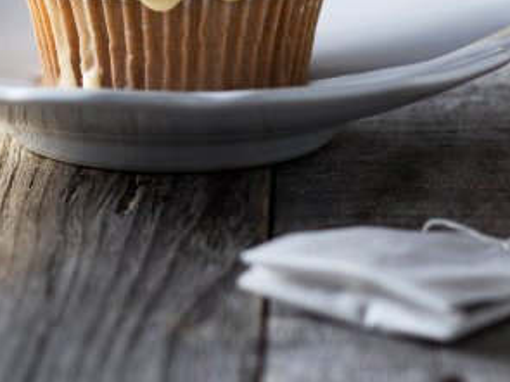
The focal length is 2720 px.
lens-to-white scalloped plate at pixel (175,130) distance: 559 millimeters
lens-to-muffin paper liner at pixel (177,35) distance: 589 millimeters
lens-to-white tea bag at pixel (412,279) distance: 512 millimeters
lens-to-point (415,140) distance: 615 millimeters
lens-to-point (381,14) distance: 642 millimeters
